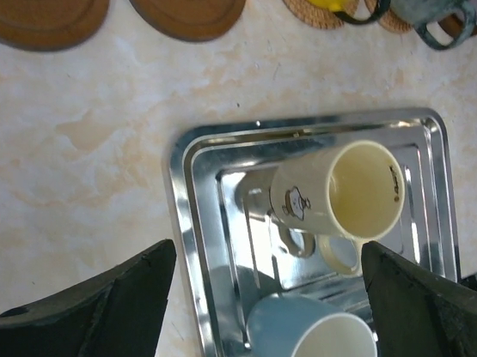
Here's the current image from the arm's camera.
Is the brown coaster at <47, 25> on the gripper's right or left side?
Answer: left
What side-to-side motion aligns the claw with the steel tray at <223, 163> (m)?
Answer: left 0.04 metres
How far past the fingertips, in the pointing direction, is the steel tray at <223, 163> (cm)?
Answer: around 15 centimetres
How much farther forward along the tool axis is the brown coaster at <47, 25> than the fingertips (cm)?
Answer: around 18 centimetres
